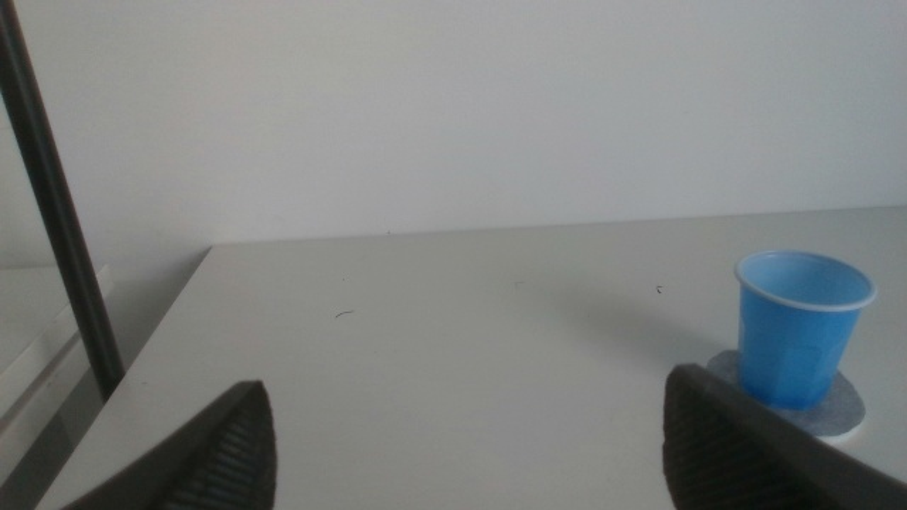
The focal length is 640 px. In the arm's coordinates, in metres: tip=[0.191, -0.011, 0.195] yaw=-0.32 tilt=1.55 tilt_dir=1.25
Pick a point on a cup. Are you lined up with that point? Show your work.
Cup: at (808, 292)
Spot straight below the gripper: below the image
Offset right in the image ≈ 0.210 m
Offset up in the image ≈ 0.248 m
Image right, in the arm's axes = (cos(yaw), sin(yaw)) = (cos(-0.32), sin(-0.32)) = (0.949, -0.315)
Image up, in the arm's axes = (-sin(yaw), cos(yaw)) = (0.315, 0.949)
Move = offset right × image right + offset up × image up = 0.210 × (0.949, -0.315) + 0.248 × (0.315, 0.949) = (0.277, 0.169) m
Target = tip + move = (0.191, -0.011) + (0.277, 0.169) = (0.468, 0.158) m
Distance to move = √(0.277² + 0.169²) = 0.324 m
Lined up (within 0.02 m)? 0.324 ≥ 0.02, so no
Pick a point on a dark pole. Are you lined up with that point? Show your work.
Dark pole: at (26, 112)
Spot straight below the gripper: below the image
Offset right in the image ≈ -0.249 m
Offset up in the image ≈ 0.281 m
Image right, in the arm's axes = (cos(yaw), sin(yaw)) = (cos(-0.32), sin(-0.32)) = (0.949, -0.315)
Image up, in the arm's axes = (-sin(yaw), cos(yaw)) = (0.315, 0.949)
Move = offset right × image right + offset up × image up = -0.249 × (0.949, -0.315) + 0.281 × (0.315, 0.949) = (-0.148, 0.345) m
Target = tip + move = (0.191, -0.011) + (-0.148, 0.345) = (0.043, 0.334) m
Distance to move = √((-0.148)² + 0.345²) = 0.375 m
Lined up (within 0.02 m)? 0.375 ≥ 0.02, so no
